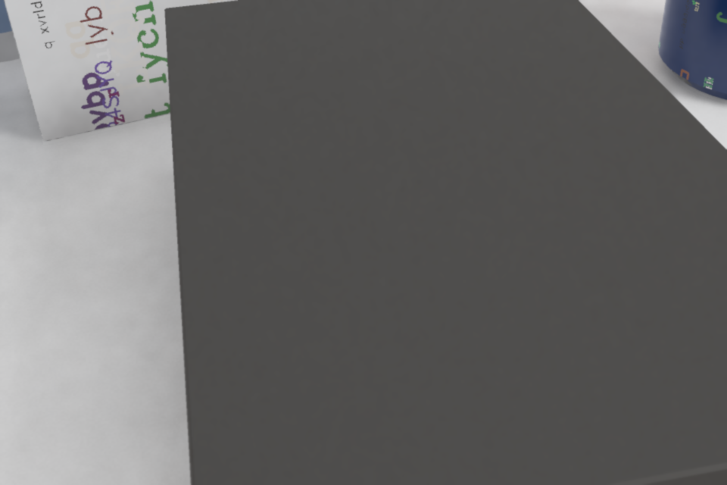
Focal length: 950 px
[INFO] the spot at pixel (211, 266) observed depth (mm): 225
[INFO] the spot at pixel (655, 123) observed depth (mm): 271
[INFO] the spot at pixel (722, 273) observed depth (mm): 215
[INFO] the spot at pixel (325, 290) observed depth (mm): 216
[INFO] the spot at pixel (534, 225) observed depth (mm): 233
[INFO] the spot at pixel (697, 251) observed depth (mm): 222
